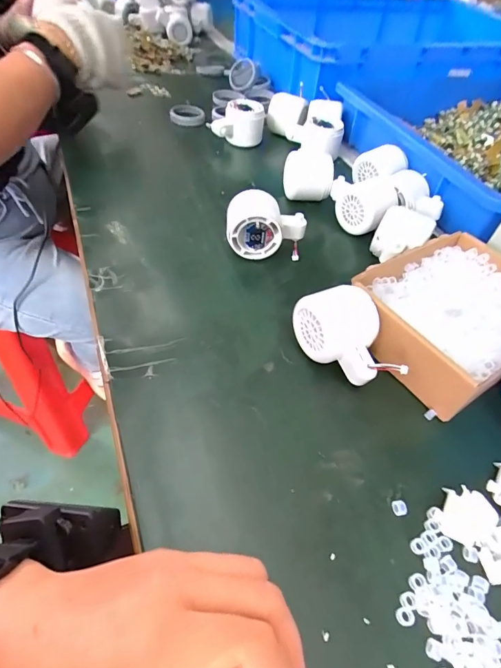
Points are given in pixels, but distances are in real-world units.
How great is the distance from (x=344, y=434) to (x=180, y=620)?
185mm

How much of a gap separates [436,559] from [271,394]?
15.6cm

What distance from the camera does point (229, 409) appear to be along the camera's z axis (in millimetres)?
303

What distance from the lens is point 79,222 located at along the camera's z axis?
43.6cm

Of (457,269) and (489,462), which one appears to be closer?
(489,462)

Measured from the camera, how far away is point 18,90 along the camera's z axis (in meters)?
0.455

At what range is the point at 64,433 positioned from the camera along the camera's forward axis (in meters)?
0.929

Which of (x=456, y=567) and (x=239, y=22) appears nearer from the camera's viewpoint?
(x=456, y=567)

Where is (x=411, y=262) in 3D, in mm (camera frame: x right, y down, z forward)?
(160, -71, 389)

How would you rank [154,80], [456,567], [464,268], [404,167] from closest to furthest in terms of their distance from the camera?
[456,567] → [464,268] → [404,167] → [154,80]

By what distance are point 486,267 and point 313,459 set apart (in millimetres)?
270

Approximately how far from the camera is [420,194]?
471mm

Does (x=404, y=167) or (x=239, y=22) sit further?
(x=239, y=22)

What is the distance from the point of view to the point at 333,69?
621 millimetres

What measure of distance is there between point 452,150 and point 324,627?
67.2cm

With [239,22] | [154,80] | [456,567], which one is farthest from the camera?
[239,22]

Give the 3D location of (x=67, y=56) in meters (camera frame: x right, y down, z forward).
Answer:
(-0.230, -0.348, 0.491)

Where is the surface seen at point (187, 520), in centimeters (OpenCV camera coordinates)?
(-3.9, 11.6, 24.2)

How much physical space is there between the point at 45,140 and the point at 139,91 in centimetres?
29.2

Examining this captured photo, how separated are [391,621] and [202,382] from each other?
0.197 meters

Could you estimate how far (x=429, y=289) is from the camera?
0.384 meters

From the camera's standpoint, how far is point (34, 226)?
0.664 m

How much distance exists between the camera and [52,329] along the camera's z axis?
0.622 meters
